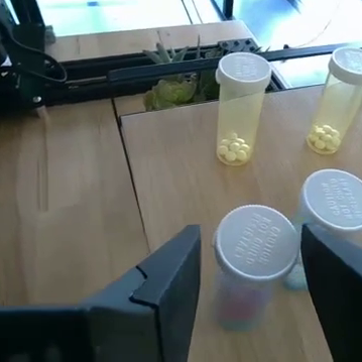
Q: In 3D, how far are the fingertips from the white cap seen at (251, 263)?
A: 0.014 m
